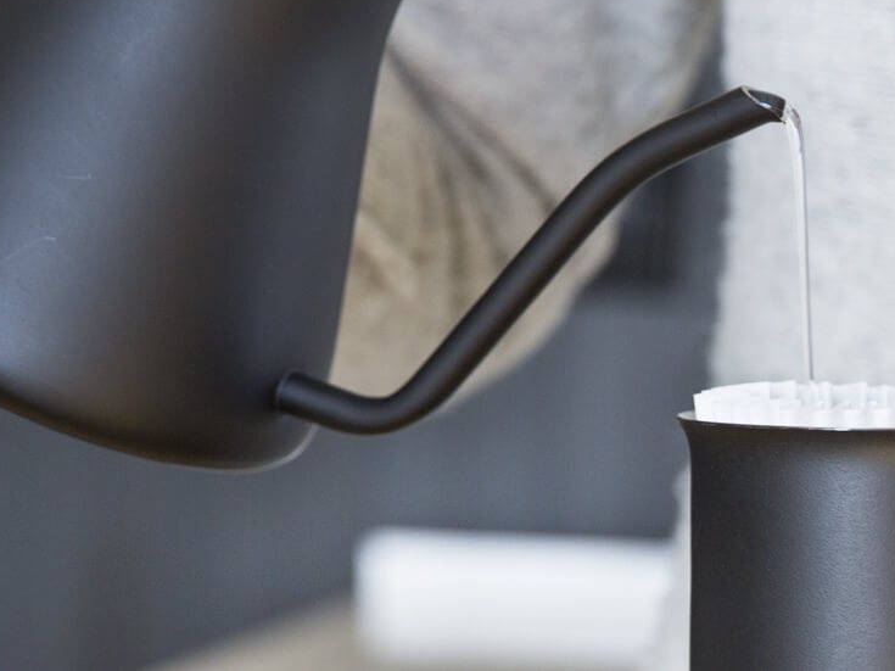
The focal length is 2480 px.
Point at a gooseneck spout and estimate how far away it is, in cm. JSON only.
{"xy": [530, 267], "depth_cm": 53.3}
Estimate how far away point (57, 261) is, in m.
0.562
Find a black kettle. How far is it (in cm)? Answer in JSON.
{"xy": [168, 111], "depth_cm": 56.8}
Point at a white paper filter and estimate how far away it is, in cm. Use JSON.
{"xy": [873, 403], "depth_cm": 49.2}
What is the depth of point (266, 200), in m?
0.580
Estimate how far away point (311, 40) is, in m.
0.582
